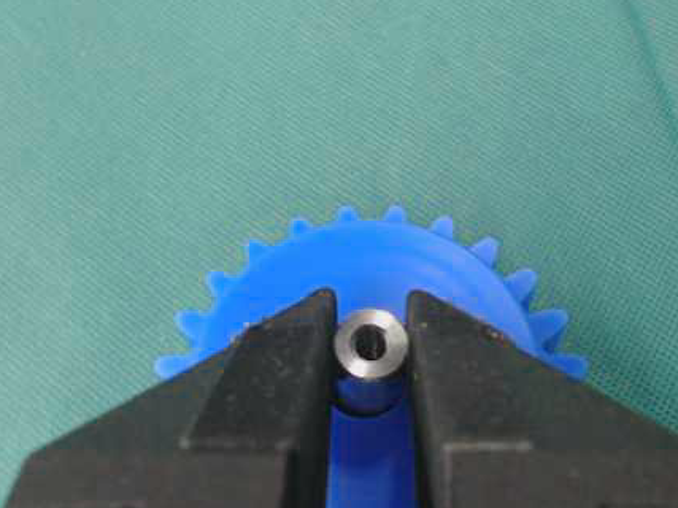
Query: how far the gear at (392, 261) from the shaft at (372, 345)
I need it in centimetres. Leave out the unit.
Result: 2.3
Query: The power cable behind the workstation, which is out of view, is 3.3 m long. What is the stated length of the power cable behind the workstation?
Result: 3.3 m
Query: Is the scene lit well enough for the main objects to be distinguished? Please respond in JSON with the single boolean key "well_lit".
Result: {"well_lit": true}
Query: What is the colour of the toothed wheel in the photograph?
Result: Bright blue
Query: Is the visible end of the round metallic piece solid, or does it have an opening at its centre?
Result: The visible end has a dark opening at its centre.
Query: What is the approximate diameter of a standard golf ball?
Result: A standard golf ball is approximately 43 millimetres in diameter.
